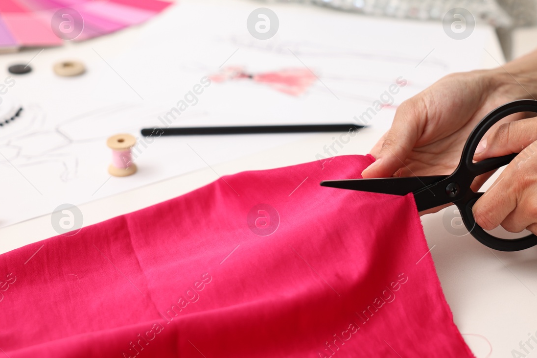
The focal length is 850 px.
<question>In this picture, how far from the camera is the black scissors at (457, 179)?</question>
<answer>The black scissors at (457, 179) sits about 0.545 m away.</answer>
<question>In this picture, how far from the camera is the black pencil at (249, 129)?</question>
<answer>The black pencil at (249, 129) sits about 0.664 m away.</answer>
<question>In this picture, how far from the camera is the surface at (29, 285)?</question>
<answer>The surface at (29, 285) sits about 0.505 m away.</answer>
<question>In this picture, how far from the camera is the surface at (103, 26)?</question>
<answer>The surface at (103, 26) sits about 0.813 m away.</answer>
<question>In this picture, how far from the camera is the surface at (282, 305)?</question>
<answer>The surface at (282, 305) sits about 0.488 m away.</answer>
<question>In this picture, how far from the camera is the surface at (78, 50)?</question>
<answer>The surface at (78, 50) sits about 0.777 m away.</answer>
